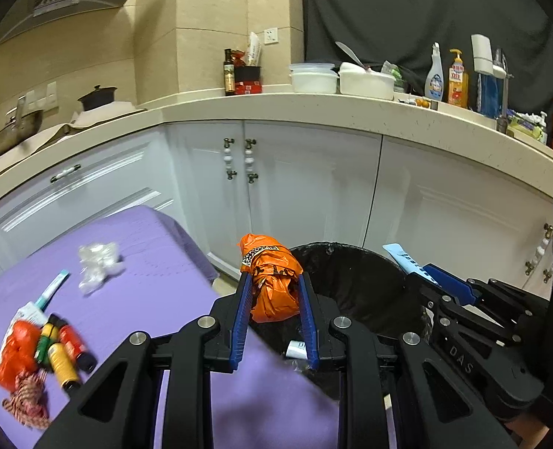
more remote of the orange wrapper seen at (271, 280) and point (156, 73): Point (156, 73).
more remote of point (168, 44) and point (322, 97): Point (168, 44).
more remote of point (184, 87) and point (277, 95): Point (184, 87).
